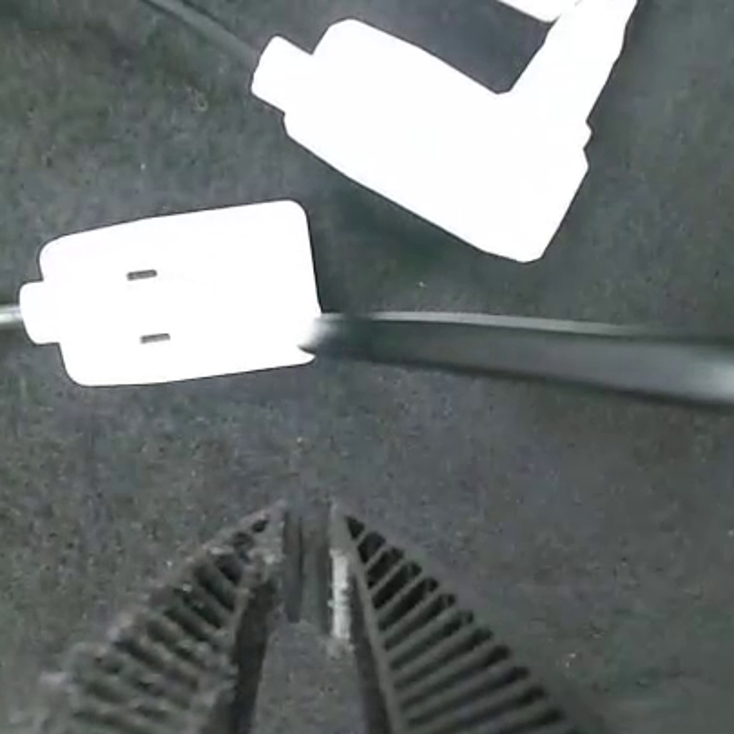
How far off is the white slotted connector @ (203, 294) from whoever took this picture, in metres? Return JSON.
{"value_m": 0.149}
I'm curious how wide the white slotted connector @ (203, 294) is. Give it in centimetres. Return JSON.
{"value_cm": 2.9}
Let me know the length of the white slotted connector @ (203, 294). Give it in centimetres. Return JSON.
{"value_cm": 5.7}
